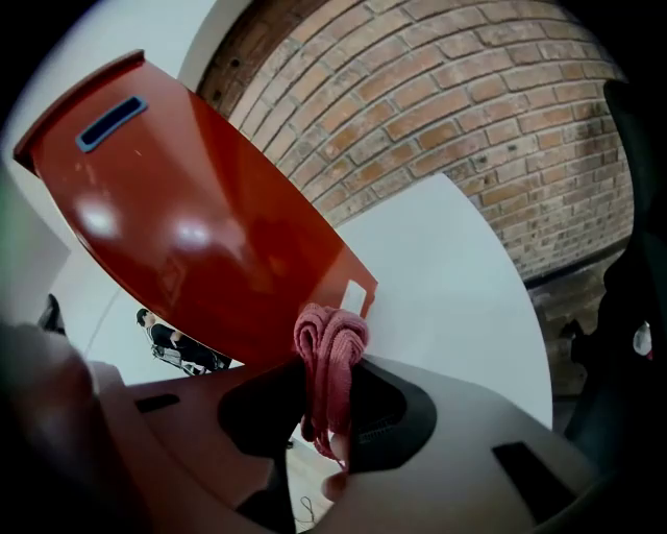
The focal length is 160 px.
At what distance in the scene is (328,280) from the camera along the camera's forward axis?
0.602ft

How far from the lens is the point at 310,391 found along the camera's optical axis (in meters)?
0.087

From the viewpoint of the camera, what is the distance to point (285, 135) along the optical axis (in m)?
0.369

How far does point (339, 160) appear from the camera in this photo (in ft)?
1.326

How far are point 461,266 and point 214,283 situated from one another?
29.2 cm

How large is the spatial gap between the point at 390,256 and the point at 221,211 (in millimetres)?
286

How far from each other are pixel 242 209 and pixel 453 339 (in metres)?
0.261

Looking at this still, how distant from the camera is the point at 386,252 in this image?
0.318 meters

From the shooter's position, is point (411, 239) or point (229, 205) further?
point (411, 239)

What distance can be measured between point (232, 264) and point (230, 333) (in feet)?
0.188

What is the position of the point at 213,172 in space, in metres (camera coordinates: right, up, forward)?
(-0.105, 0.090, 0.107)

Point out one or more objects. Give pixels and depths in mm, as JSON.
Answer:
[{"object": "cloth", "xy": [331, 345], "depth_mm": 91}]

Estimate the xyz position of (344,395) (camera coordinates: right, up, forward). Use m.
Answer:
(0.008, -0.076, 0.083)

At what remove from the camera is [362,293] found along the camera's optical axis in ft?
0.723

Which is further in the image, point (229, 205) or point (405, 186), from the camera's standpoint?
point (405, 186)

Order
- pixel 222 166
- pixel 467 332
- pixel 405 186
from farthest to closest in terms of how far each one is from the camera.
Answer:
pixel 405 186 > pixel 467 332 > pixel 222 166

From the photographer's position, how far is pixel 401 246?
29.7 cm

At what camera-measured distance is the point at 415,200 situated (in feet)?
1.163
